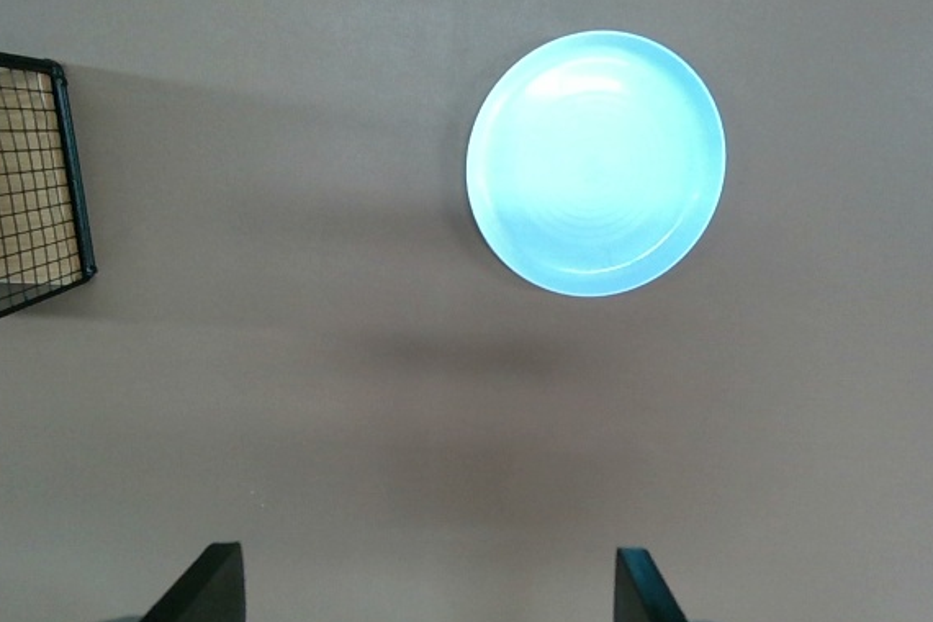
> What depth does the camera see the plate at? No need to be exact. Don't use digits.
four hundred sixty-seven millimetres
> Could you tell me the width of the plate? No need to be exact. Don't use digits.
one hundred eighty-seven millimetres
